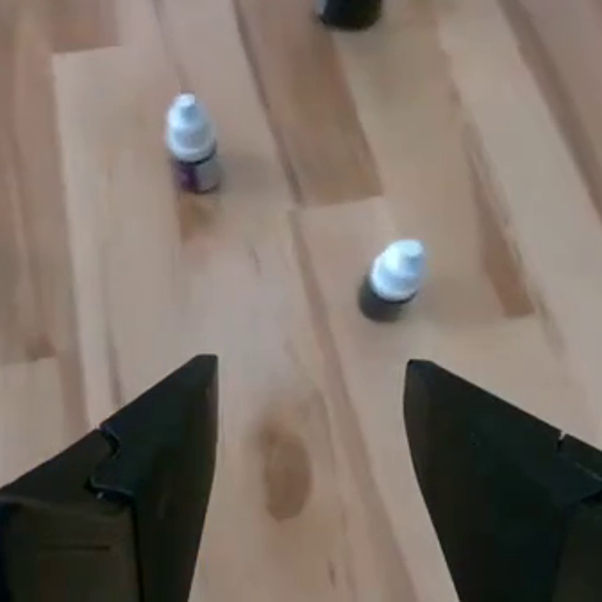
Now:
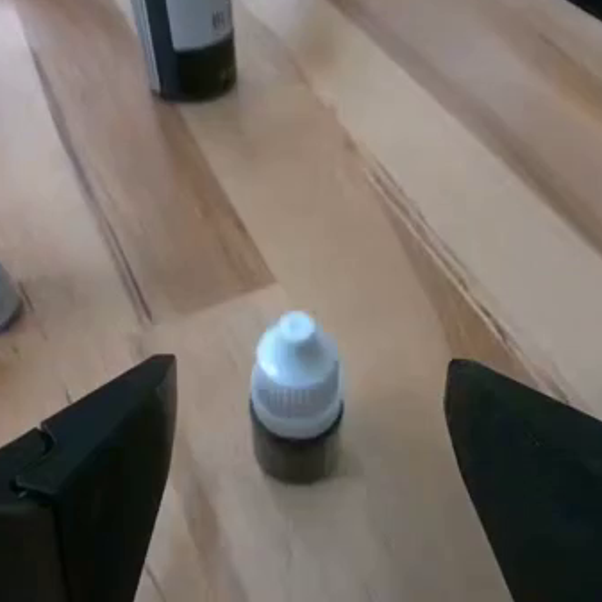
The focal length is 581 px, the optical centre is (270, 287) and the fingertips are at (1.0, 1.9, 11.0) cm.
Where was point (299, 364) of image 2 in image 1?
[406, 265]
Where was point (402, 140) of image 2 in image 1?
[494, 99]
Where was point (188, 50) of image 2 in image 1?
out of view
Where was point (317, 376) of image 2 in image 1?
[413, 272]
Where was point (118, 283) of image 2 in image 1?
[282, 171]
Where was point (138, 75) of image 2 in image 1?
out of view
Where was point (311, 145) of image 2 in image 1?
[428, 92]
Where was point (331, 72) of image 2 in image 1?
[455, 19]
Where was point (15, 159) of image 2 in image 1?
[207, 51]
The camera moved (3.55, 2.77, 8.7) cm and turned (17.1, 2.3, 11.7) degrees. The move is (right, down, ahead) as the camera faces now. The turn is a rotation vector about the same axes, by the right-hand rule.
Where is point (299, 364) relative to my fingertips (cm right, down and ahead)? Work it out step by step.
Same point in image 1: (406, 265)
Lens distortion: small
With the camera's turn undone = (406, 265) rotated by (-17.1, -2.3, -11.7) degrees = (395, 414)
Shift in x = 395 - 299 = 96 px
Pixels from centre = 395 - 270 = 125 px
Depth = (focal length * move right - pixels from centre * move ahead) / shift = (581 * 3.55 - 125 * 8.7) / 96 = (2062.55 - 1087.5) / 96 = 975.05 / 96 = 10.2 cm
Right of the camera = (x - centre x) * depth / focal length = (299 - 270) * 10.2 / 581 = 0.5 cm
Down from the camera = (y - centre y) * depth / focal length = (364 - 287) * 10.2 / 581 = 1.4 cm
From the fingertips = (right, down, depth) - fingertips = (0.5, 1.4, 10.2) - (1.0, 1.9, 11.0) = (-0.5, -0.5, -0.8) cm
If I closed now, would that point be between the fingertips? yes
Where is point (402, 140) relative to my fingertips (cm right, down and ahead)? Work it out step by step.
Same point in image 1: (494, 99)
Lens distortion: small
With the camera's turn undone = (494, 99) rotated by (-17.1, -2.3, -11.7) degrees = (433, 243)
Shift in y = 243 - 140 = 103 px
Pixels from centre = 243 - 287 = -44 px
Depth = (focal length * move down - pixels from centre * move ahead) / shift = (581 * 2.77 - (-44) * 8.7) / 103 = (1609.37 - (-382.8)) / 103 = 1992.17 / 103 = 19.3 cm
Right of the camera = (x - centre x) * depth / focal length = (402 - 270) * 19.3 / 581 = 4.4 cm
Down from the camera = (y - centre y) * depth / focal length = (140 - 287) * 19.3 / 581 = -4.9 cm
From the fingertips = (right, down, depth) - fingertips = (4.4, -4.9, 19.3) - (1.0, 1.9, 11.0) = (3.4, -6.8, 8.3) cm
If I closed now, would that point be between the fingertips? no
